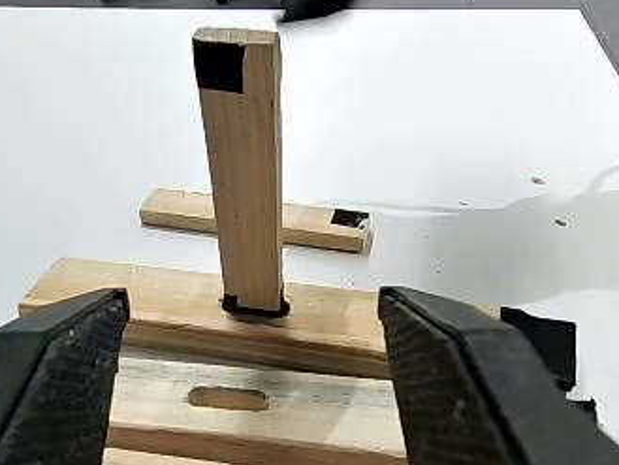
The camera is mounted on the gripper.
| the surface at (89, 343) distance from lens (inches) | 3.1 |
| distance camera to the surface at (330, 157) (inches) | 15.6 |
| range the surface at (74, 285) to the surface at (64, 433) (inches) | 8.3 |
| farther one between the surface at (612, 147) and the surface at (187, 240) | surface at (612, 147) |
| farther from viewpoint the surface at (63, 155) vs the surface at (64, 433) | surface at (63, 155) |
| direct distance the surface at (63, 155)–the surface at (89, 343) (inches) | 13.9 |
